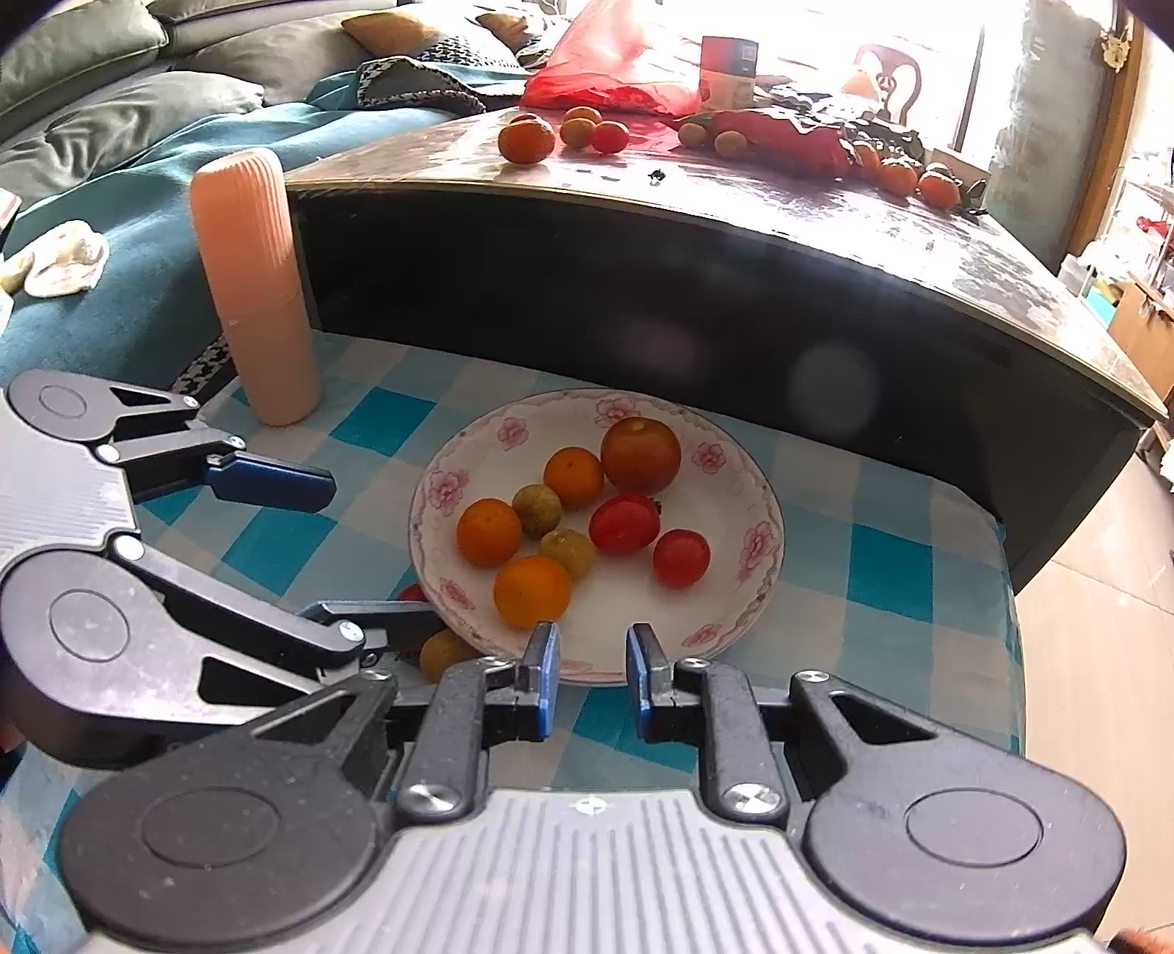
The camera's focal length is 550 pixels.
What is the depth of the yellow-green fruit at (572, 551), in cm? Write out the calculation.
Actual size ≈ 2.5 cm
Edges: (549, 532), (591, 567)
Size in the image = √((591 − 549)² + (567 − 532)²) = 55 px
Depth = focal length × actual size / size in the image = 550 × 2.5 / 55 = 25.0 cm
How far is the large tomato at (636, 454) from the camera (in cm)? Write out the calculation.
Actual size ≈ 4.2 cm
Edges: (600, 449), (680, 462)
Size in the image = √((680 − 600)² + (462 − 449)²) = 81 px
Depth = focal length × actual size / size in the image = 550 × 4.2 / 81 = 28.5 cm
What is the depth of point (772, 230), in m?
0.238
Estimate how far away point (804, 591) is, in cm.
26.9
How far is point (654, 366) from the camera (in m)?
0.335
